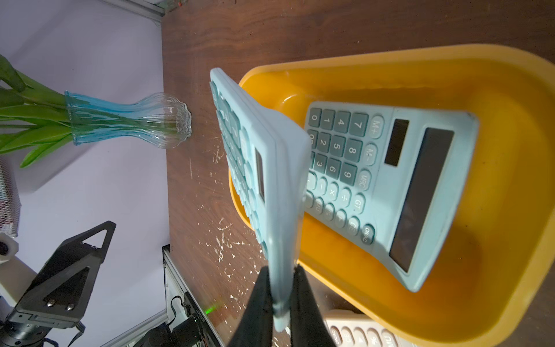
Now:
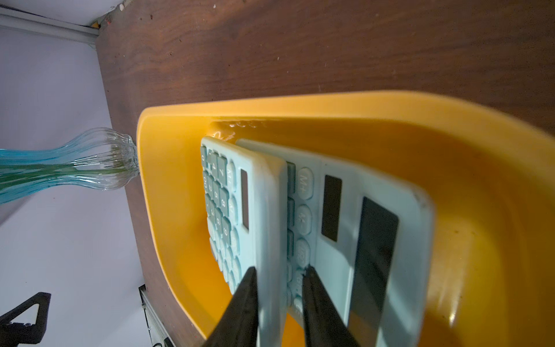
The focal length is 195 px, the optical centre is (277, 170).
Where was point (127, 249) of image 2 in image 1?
[158, 210]
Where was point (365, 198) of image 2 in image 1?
[428, 128]
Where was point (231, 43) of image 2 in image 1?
[315, 28]
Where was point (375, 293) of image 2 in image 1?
[428, 189]
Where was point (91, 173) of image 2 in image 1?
[154, 129]
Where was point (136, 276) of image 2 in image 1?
[162, 236]
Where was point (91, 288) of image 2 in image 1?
[126, 239]
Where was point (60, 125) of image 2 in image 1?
[122, 89]
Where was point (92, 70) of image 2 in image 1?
[152, 44]
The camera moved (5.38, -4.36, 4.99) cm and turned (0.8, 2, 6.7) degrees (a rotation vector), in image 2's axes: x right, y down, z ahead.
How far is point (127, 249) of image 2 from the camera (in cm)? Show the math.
Same point in image 1: (158, 210)
Lens distortion: small
Without the rotation = (158, 210) rotated by (-0.8, -2, -6.7) degrees = (154, 228)
Shift in x = 154 - 127 = 27 px
Pixels from centre = 154 - 277 = -123 px
Depth = (focal length * move right - pixels from centre * move ahead) / shift = (195 * 5.38 - (-123) * 4.99) / 27 = (1049.1 - (-613.77)) / 27 = 1662.87 / 27 = 61.6 cm
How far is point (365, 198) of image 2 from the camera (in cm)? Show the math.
Same point in image 1: (428, 128)
Lens distortion: small
Without the rotation = (428, 128) rotated by (-0.8, -2, -6.7) degrees = (411, 115)
Shift in y = 115 - 198 = -83 px
Pixels from centre = 115 - 170 = -55 px
Depth = (focal length * move down - pixels from centre * move ahead) / shift = (195 * (-4.36) - (-55) * 4.99) / (-83) = (-850.2 - (-274.45)) / (-83) = -575.75 / (-83) = 6.9 cm
